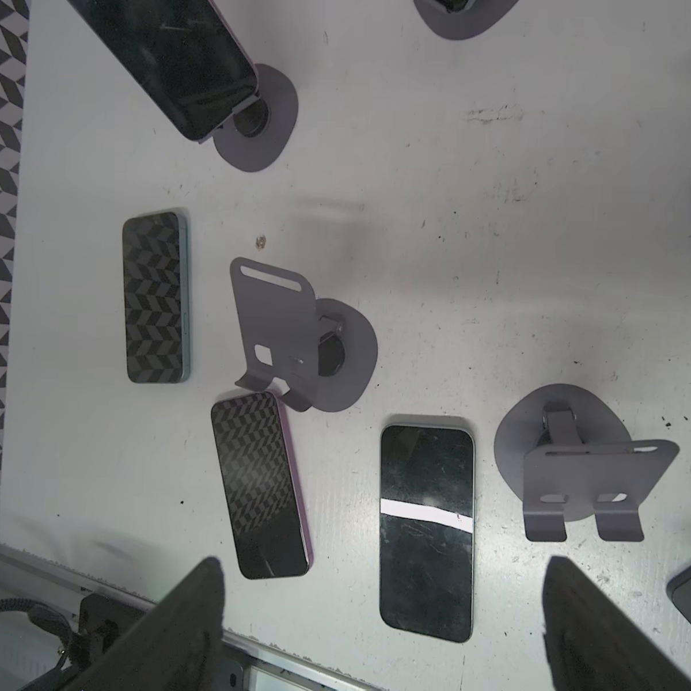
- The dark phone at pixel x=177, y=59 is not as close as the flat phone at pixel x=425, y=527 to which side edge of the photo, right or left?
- right
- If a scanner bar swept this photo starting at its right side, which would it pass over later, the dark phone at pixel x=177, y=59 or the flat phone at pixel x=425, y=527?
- the dark phone
